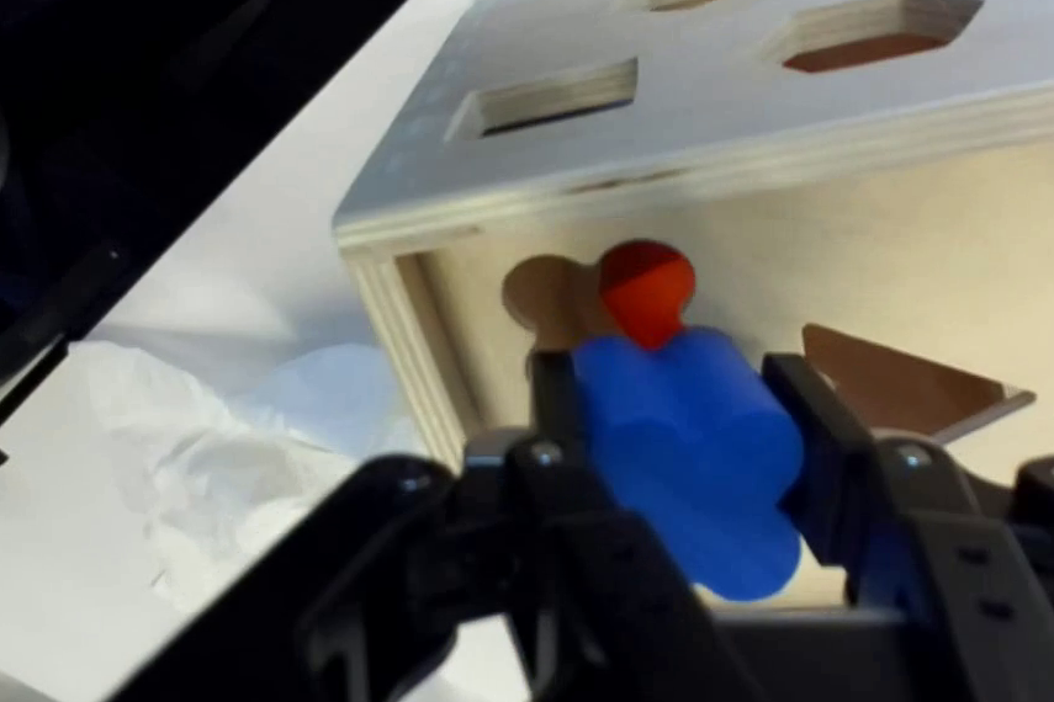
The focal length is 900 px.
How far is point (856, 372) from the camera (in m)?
0.189
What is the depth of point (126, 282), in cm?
38.0
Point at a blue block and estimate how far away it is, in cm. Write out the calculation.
Pixel: (704, 466)
Opposite edges: (611, 338), (792, 575)
Size in pixels = √((792 - 611)² + (575 - 338)²) = 298 px
Physical size ≈ 5.0 cm
Distance = focal length · physical size / size in pixels = 900 · 5.0 / 298 = 15.1 cm
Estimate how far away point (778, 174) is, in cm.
15.1
